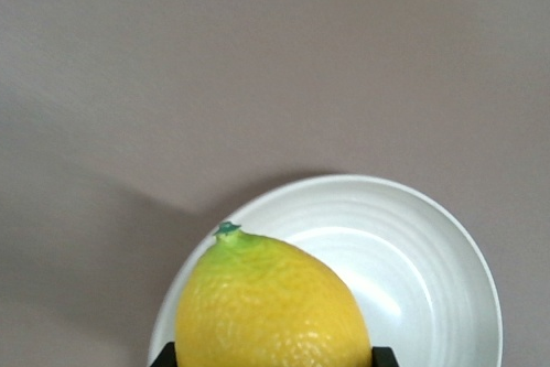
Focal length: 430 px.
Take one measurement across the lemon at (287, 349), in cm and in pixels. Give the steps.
Physical span: about 6.1 cm
Endpoints: (175, 349), (370, 349)
Apparent span = 370 - 175 = 195 px
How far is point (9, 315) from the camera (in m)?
0.212
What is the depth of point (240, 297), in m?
0.123
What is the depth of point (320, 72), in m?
0.253
